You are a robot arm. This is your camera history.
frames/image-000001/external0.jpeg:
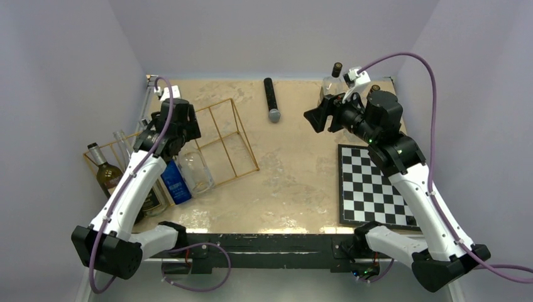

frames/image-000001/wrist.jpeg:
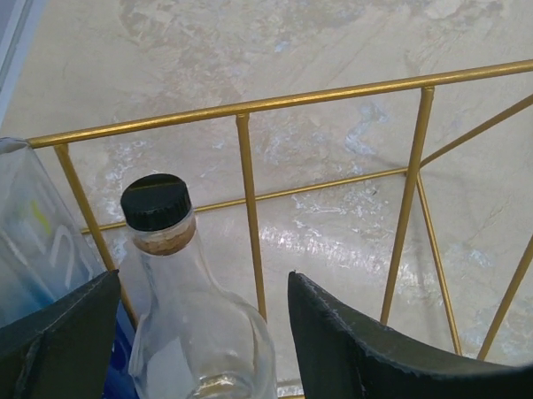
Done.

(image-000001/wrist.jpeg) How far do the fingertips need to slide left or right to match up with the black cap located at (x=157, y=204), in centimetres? left: 1.8 cm
